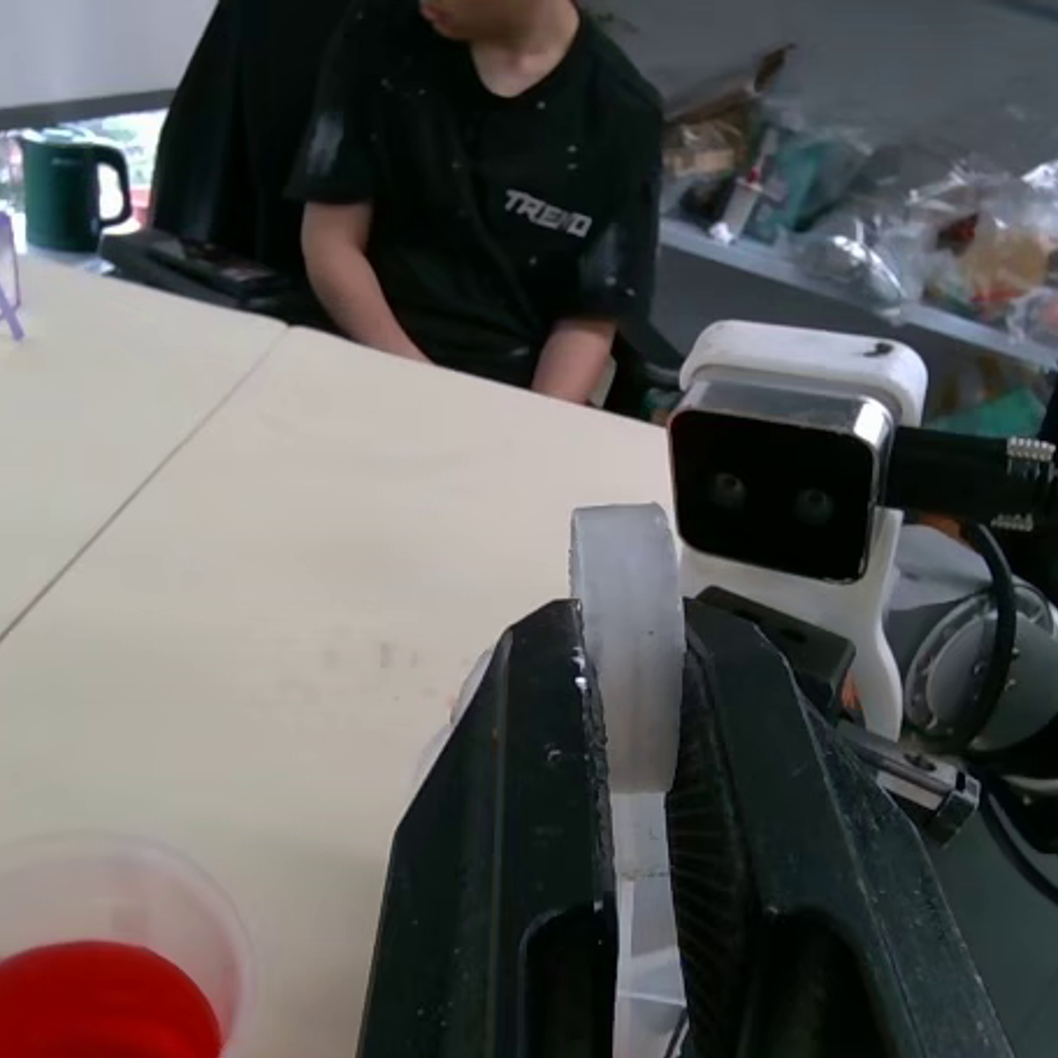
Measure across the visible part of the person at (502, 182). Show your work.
True size ~ 41.0 cm
Opposite edges: (306, 130), (658, 224)
Size in pixels = sqrt((658 - 306)**2 + (224 - 130)**2) = 364 px
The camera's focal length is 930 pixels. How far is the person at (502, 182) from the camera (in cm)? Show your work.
Depth = focal length * true size / size in pixels = 930 * 41.0 / 364 = 104.8 cm
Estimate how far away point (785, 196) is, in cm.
149.8
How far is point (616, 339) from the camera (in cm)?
108.6
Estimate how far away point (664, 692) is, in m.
0.085
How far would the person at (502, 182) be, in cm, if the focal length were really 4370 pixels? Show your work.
Depth = focal length * true size / size in pixels = 4370 * 41.0 / 364 = 492.2 cm
